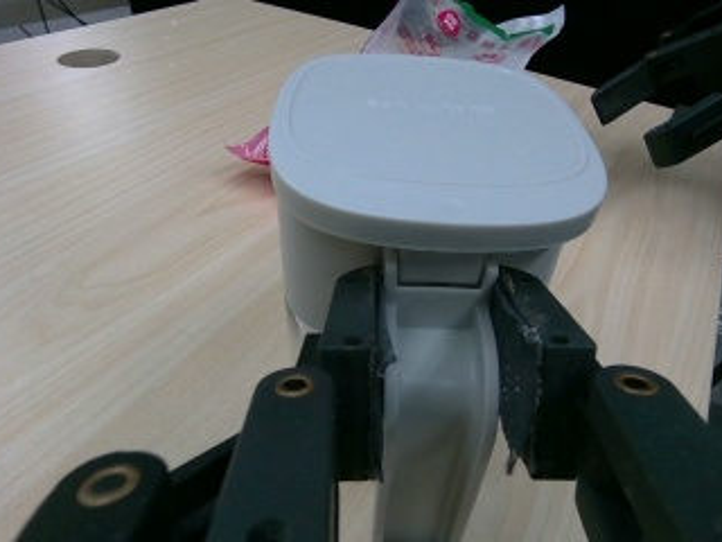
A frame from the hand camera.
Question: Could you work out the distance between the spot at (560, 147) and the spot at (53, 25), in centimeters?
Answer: 181.3 centimeters

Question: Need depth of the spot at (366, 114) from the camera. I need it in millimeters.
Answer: 104 millimeters

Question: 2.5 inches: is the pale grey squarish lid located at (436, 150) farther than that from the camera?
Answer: yes

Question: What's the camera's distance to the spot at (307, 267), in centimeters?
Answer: 10.3 centimeters

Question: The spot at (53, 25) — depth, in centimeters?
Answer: 148.6 centimeters

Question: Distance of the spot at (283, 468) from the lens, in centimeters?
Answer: 5.5 centimeters

